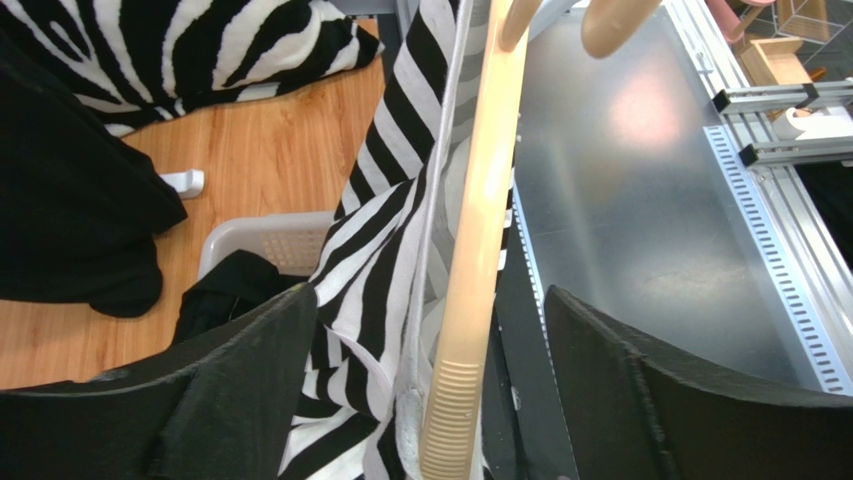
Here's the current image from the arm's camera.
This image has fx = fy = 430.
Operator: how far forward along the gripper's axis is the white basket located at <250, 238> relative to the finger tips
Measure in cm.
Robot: About 21.9 centimetres
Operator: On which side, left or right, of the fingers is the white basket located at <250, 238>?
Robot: Left
